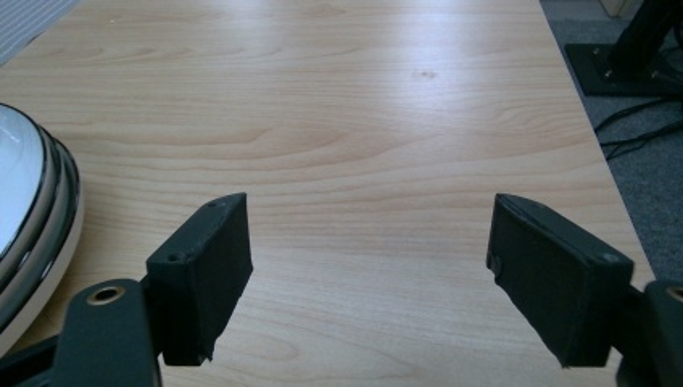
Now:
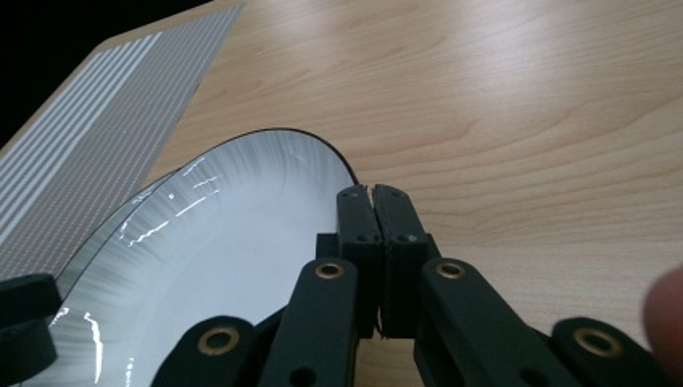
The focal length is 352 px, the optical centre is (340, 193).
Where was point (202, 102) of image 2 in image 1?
[30, 56]
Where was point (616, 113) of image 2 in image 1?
[370, 144]
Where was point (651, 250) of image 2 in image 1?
[340, 260]
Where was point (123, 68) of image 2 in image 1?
out of view
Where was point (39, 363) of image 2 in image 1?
moved
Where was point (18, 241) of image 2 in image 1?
out of view
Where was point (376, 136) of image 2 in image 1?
[180, 127]
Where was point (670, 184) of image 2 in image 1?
[377, 209]
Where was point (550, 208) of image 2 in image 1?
[286, 216]
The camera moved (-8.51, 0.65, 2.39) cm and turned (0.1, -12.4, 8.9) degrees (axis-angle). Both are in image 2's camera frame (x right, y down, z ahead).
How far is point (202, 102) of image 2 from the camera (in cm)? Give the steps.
Match in image 1: (30, 56)
Lens distortion: small
With the camera's turn undone = (30, 56) rotated by (-0.1, 12.4, -8.9) degrees = (131, 114)
Parallax in x = 131 − 202 = -71 px
Pixels from centre = 131 − 340 = -209 px
Depth = (focal length × move right − pixels from centre × move ahead) / parallax = (352 × (-8.51) − (-209) × 2.39) / (-71) = (-2995.52 − (-499.51)) / (-71) = -2496.01 / (-71) = 35.2 cm
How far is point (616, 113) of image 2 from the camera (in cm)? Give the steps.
Match in image 1: (370, 144)
Lens distortion: small
With the camera's turn undone = (370, 144) rotated by (-0.1, 12.4, -8.9) degrees = (441, 132)
Parallax in x = 441 − 616 = -175 px
Pixels from centre = 441 − 340 = 101 px
Depth = (focal length × move right − pixels from centre × move ahead) / parallax = (352 × (-8.51) − 101 × 2.39) / (-175) = (-2995.52 − 241.39) / (-175) = -3236.91 / (-175) = 18.5 cm
